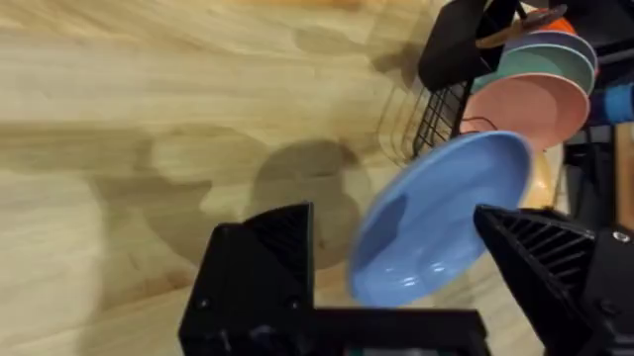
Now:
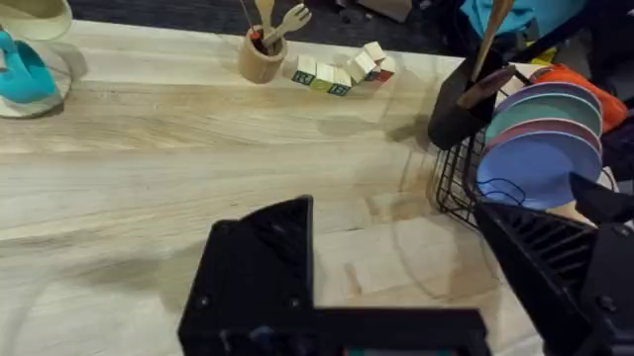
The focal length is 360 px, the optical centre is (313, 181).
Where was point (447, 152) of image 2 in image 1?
[431, 94]
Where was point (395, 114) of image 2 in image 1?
[384, 37]
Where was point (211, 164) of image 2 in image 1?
[147, 70]
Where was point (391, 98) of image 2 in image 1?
[383, 15]
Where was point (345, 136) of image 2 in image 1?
[325, 57]
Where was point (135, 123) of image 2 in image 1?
out of view
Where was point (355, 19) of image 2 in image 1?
out of view
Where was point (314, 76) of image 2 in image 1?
out of view
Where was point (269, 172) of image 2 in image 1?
[228, 92]
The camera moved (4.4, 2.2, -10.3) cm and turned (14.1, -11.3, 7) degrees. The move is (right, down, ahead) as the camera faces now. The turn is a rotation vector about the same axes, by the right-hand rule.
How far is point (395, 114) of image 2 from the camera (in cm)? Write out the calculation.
Match in image 1: (384, 37)
Lens distortion: small
Without the rotation = (384, 37) rotated by (-14.1, 11.3, -7) degrees = (441, 116)
Parallax in x = 441 - 395 = 46 px
Pixels from centre = 441 - 313 = 128 px
Depth = (focal length · move right - pixels from centre · move ahead) / parallax = (360 · 4.4 - 128 · (-10.3)) / 46 = (1584 - (-1318.4)) / 46 = 2902.4 / 46 = 63.1 cm
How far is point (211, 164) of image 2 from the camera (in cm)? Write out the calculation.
Match in image 1: (147, 70)
Lens distortion: small
Without the rotation = (147, 70) rotated by (-14.1, 11.3, -7) degrees = (226, 181)
Parallax in y = 181 - 164 = 17 px
Pixels from centre = 181 - 181 = 0 px
Depth = (focal length · move down - pixels from centre · move ahead) / parallax = (360 · 2.2 - 0 · (-10.3)) / 17 = (792 - 0) / 17 = 792 / 17 = 46.6 cm
